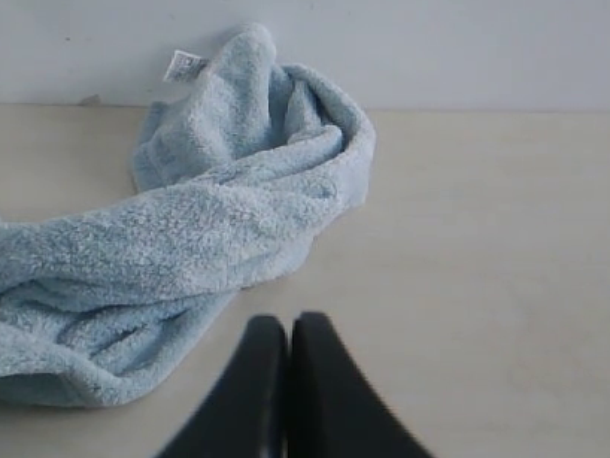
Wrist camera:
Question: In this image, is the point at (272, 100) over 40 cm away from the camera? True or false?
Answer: true

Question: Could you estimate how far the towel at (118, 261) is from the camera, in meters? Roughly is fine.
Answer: 0.37

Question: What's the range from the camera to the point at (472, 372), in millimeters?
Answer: 398

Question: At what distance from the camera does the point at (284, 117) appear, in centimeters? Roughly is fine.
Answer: 58

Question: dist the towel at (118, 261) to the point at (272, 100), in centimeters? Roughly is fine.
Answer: 26

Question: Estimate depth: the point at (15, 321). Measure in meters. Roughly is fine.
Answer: 0.37

